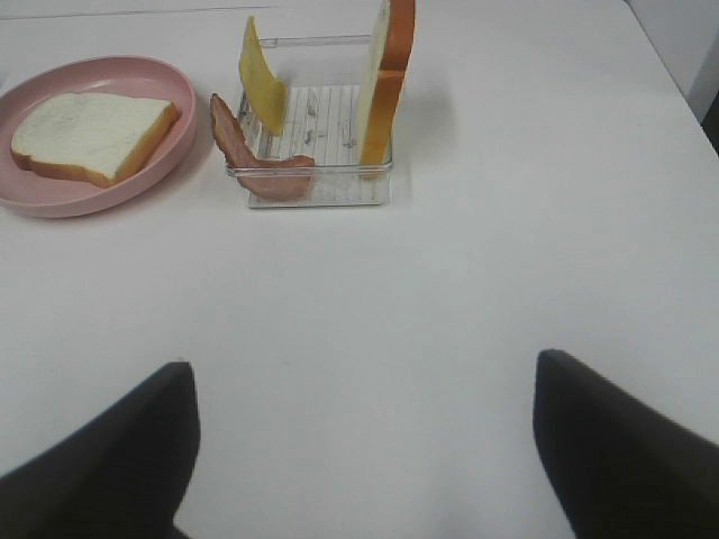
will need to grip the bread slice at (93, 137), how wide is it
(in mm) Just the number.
130

